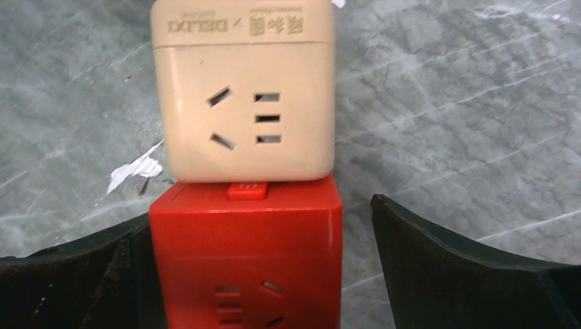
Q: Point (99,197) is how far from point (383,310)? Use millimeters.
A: about 164 mm
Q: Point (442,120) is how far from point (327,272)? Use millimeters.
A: about 104 mm
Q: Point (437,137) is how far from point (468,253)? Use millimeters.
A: about 87 mm
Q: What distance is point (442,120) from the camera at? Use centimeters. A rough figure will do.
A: about 15 cm
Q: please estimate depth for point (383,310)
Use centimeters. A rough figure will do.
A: about 16 cm
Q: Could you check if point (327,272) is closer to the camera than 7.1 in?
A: yes
